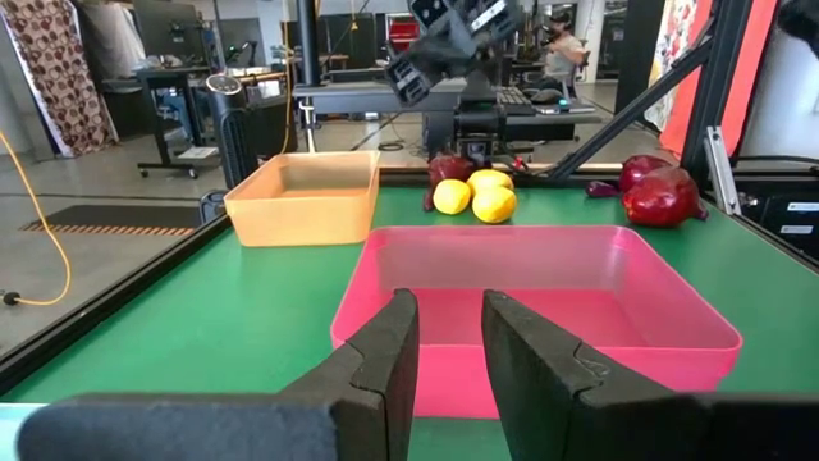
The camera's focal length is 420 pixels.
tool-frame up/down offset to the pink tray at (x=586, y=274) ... down: 0.126 meters
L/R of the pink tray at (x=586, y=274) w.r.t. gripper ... right
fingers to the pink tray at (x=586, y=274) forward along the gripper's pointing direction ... 0.286 meters
